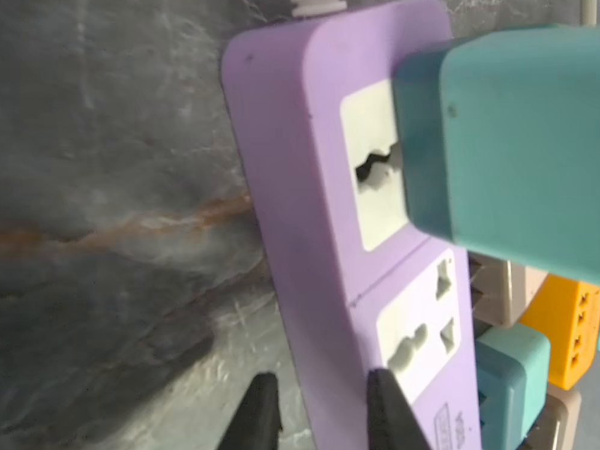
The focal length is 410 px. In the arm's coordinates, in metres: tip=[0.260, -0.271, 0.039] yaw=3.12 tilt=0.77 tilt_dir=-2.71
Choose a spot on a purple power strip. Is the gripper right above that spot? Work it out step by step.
Purple power strip: at (293, 199)
Spot straight below the gripper: (250, 349)
Error right in the picture ≈ -0.001 m
Error up in the picture ≈ 0.044 m
Picture right, in the arm's axes = (cos(yaw), sin(yaw)) = (cos(3.12), sin(3.12)) = (-1.000, 0.022)
Picture up, in the arm's axes = (-sin(yaw), cos(yaw)) = (-0.022, -1.000)
Move = error right × picture right + error up × picture up = -0.001 × (-1.000, 0.022) + 0.044 × (-0.022, -1.000) = (0.000, -0.044) m
Goal = tip + move = (0.260, -0.271) + (0.000, -0.044) = (0.260, -0.315) m
Length of the move = √(0.000² + (-0.044)²) = 0.044 m
Lined up (within 0.02 m)? 0.044 ≥ 0.02, so no
